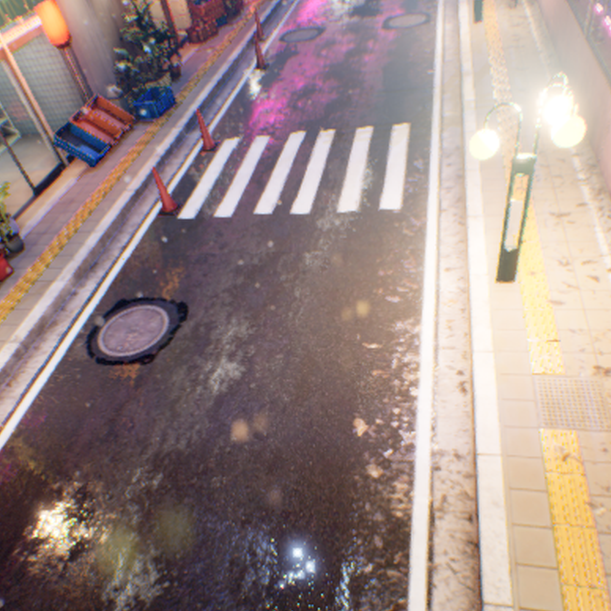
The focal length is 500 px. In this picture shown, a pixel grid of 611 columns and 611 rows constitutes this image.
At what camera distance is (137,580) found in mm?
4589

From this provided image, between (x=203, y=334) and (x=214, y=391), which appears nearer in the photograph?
(x=214, y=391)

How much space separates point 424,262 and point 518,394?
277cm

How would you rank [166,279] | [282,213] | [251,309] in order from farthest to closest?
[282,213] → [166,279] → [251,309]

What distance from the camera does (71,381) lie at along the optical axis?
6814 mm

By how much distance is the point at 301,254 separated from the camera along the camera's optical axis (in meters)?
8.12

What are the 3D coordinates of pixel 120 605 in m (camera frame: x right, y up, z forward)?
(-1.73, -2.81, 4.43)

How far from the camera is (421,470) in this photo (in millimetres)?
4965

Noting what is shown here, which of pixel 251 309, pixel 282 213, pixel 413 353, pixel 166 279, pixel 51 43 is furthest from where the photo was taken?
pixel 51 43

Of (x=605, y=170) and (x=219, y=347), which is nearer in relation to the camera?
(x=219, y=347)

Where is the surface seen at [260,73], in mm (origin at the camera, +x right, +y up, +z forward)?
(-1236, 6349, 14846)

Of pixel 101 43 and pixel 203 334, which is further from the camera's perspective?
pixel 101 43

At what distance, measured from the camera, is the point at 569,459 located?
4.57m

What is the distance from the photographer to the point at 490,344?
580 cm

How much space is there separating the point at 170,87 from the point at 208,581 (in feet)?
39.7

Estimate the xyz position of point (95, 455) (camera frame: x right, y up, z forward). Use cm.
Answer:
(-247, -179, 580)

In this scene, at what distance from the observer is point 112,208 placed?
389 inches

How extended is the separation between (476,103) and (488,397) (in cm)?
746

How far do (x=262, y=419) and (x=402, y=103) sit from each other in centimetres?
869

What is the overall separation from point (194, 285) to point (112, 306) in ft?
4.31

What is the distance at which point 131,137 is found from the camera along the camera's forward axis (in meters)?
12.4

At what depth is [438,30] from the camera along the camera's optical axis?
14.9 metres

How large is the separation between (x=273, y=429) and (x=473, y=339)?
8.41 feet
